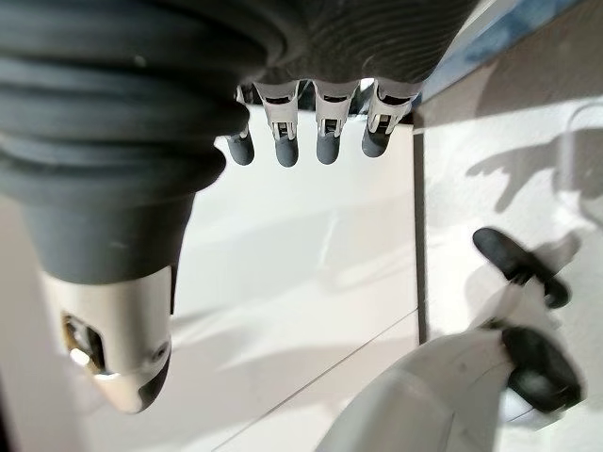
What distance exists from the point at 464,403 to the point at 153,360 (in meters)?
0.22

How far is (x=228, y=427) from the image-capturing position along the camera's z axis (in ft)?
1.70

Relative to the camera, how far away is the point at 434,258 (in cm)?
78.1

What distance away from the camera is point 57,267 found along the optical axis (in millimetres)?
63

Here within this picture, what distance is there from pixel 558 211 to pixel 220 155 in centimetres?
72.4

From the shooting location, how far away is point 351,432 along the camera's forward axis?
0.594 ft

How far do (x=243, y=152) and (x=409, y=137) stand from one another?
0.60 meters

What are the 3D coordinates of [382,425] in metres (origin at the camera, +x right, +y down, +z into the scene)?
(0.058, 0.113, 0.183)

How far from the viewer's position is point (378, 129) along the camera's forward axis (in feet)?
0.51

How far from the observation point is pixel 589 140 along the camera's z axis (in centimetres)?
50.9

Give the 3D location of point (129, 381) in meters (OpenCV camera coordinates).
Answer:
(-0.044, 0.040, 0.083)

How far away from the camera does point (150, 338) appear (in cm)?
8.0

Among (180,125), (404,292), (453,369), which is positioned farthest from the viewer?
(404,292)

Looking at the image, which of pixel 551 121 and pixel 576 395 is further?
pixel 551 121

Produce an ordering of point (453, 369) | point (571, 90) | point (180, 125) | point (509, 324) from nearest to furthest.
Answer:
point (180, 125), point (453, 369), point (509, 324), point (571, 90)

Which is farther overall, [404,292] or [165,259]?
[404,292]

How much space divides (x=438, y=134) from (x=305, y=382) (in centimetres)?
63.1

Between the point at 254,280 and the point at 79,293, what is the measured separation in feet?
1.49

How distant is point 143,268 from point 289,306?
507 millimetres

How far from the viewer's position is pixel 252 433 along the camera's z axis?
0.54m

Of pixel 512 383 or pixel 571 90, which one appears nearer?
pixel 512 383

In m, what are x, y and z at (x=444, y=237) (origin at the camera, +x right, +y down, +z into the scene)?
(0.393, -0.007, 0.748)

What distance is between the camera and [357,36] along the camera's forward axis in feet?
0.23
